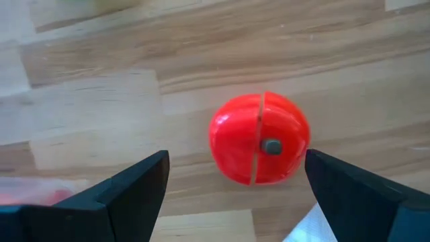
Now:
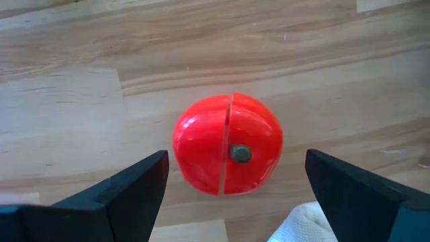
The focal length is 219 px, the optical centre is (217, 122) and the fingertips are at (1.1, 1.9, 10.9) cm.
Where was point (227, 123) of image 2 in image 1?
[259, 120]
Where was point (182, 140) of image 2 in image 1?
[218, 135]
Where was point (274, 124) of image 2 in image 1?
[302, 120]
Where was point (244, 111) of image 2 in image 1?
[274, 108]
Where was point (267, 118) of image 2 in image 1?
[295, 115]
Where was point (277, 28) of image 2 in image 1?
[304, 29]
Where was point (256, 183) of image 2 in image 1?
[285, 173]
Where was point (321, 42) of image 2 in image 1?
[347, 42]
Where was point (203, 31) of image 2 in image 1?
[235, 33]
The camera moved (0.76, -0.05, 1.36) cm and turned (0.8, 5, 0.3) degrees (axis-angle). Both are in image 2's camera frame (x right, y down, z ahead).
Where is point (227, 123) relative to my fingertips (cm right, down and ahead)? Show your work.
In image 1: (259, 120)
Lens distortion: small, but the shift is too small to rely on once the turn is undone
Depth ≈ 10.3 cm
Right of the camera = (x - centre x) · depth / focal length = (227 - 217) · 10.3 / 219 = 0.5 cm
Down from the camera = (y - centre y) · depth / focal length = (123 - 122) · 10.3 / 219 = 0.0 cm
Offset = (right, down, depth) - fingertips = (0.5, 0.0, 10.3) - (1.1, 1.9, 10.9) = (-0.6, -1.9, -0.6) cm
Between the fingers? no
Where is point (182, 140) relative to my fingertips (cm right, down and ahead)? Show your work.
In image 1: (218, 135)
Lens distortion: small
Without the rotation = (218, 135) rotated by (-0.8, -5, -0.3) degrees = (199, 138)
Shift in x = 199 - 182 = 17 px
Pixels from centre = 199 - 217 = -18 px
Depth = (focal length · move right - pixels from centre · move ahead) / shift = (219 · 0.76 - (-18) · 1.36) / 17 = (166.44 - (-24.48)) / 17 = 190.92 / 17 = 11.2 cm
Right of the camera = (x - centre x) · depth / focal length = (182 - 217) · 11.2 / 219 = -1.8 cm
Down from the camera = (y - centre y) · depth / focal length = (140 - 122) · 11.2 / 219 = 0.9 cm
Offset = (right, down, depth) - fingertips = (-1.8, 0.9, 11.2) - (1.1, 1.9, 10.9) = (-2.9, -1.0, 0.3) cm
Between the fingers? maybe
